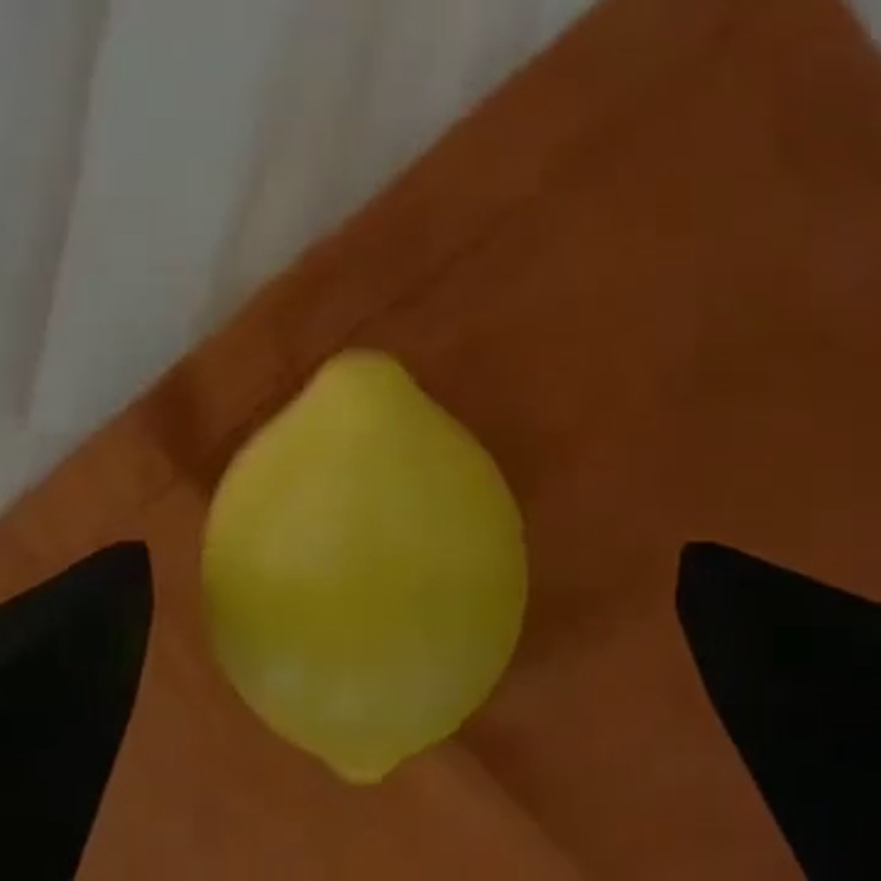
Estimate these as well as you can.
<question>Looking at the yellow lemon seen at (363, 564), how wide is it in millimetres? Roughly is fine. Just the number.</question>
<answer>44</answer>
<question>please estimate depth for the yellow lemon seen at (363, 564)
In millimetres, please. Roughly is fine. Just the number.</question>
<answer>91</answer>
